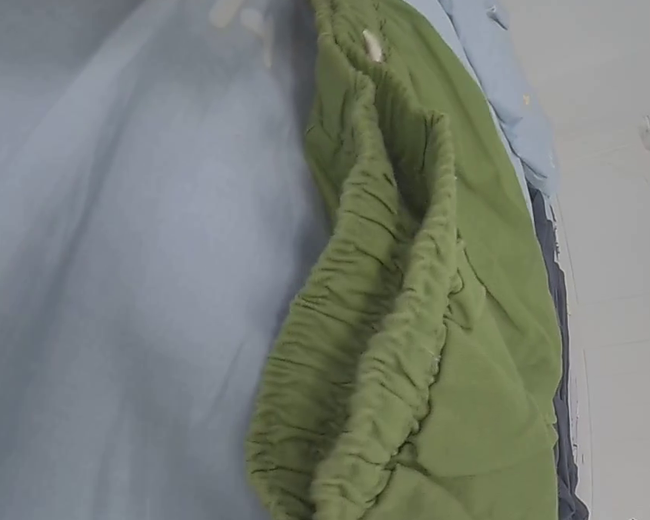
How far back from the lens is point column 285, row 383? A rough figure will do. 10cm
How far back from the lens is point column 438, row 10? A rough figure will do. 53cm
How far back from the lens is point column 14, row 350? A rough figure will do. 6cm
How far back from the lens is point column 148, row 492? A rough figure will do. 7cm
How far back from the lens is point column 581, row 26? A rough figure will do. 141cm
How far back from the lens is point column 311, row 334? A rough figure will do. 11cm
